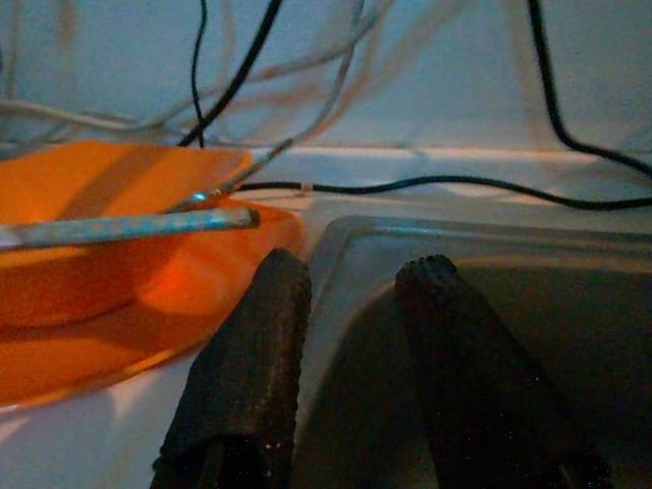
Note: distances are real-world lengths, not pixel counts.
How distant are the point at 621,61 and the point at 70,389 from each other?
360 mm

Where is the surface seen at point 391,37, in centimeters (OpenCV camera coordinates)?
(4.7, -14.8, 29.9)

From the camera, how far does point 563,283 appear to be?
0.255 m

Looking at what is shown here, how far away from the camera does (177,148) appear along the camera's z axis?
0.283 metres

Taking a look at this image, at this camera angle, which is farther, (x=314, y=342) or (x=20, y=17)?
(x=20, y=17)

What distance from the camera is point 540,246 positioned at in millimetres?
266

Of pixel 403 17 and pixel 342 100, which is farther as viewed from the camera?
pixel 342 100

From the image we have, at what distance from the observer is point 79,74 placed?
37.8 cm

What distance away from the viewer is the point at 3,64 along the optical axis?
0.394m

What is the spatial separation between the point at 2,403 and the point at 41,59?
35.9cm

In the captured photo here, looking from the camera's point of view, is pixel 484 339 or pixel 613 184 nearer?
pixel 484 339

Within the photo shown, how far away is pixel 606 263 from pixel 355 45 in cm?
22.3

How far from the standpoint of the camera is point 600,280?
0.820ft

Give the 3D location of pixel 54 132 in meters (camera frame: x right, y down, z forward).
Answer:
(-0.278, -0.110, 0.417)

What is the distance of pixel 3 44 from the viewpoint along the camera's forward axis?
1.258 feet

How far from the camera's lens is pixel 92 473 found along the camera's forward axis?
133 millimetres

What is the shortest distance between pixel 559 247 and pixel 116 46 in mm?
384

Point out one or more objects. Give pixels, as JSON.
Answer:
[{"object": "bowl", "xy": [92, 275]}]
